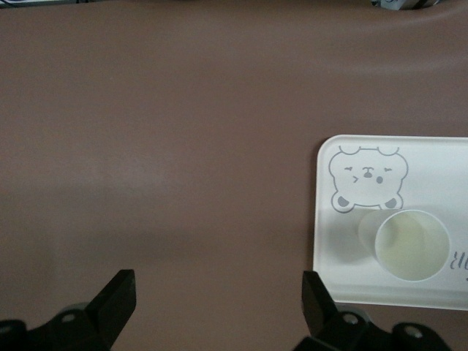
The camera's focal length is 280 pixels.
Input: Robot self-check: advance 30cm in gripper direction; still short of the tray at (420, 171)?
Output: No
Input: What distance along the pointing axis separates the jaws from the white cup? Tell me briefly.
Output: Around 20.8cm forward.
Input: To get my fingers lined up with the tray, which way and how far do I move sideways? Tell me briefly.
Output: Maybe 25.3cm right.
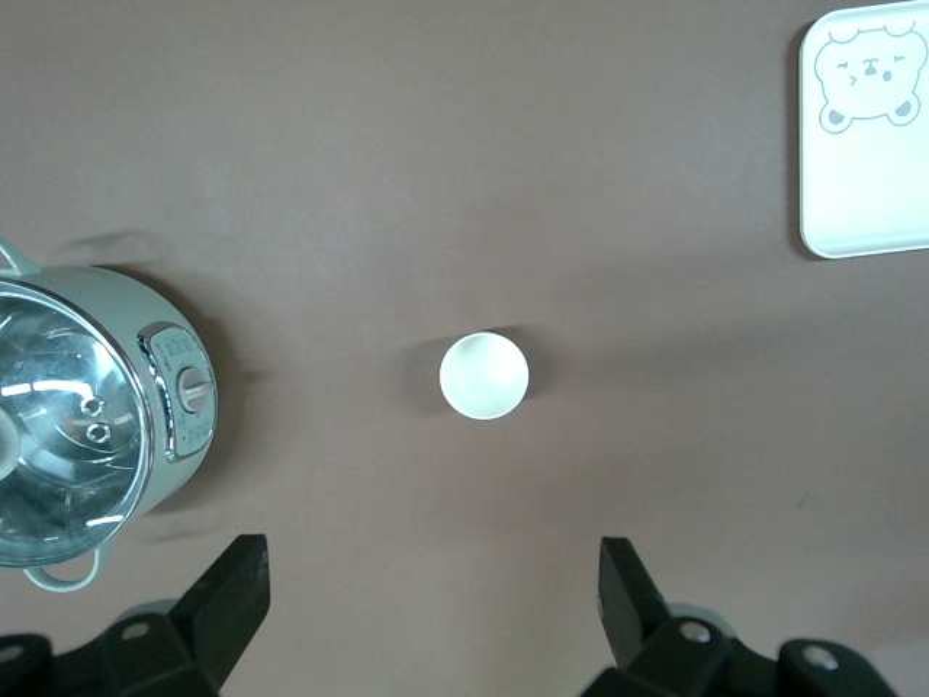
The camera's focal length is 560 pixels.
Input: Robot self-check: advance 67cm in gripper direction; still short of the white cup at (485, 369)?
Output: No
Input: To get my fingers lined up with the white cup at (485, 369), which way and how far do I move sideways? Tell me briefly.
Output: Maybe 2.4cm right.
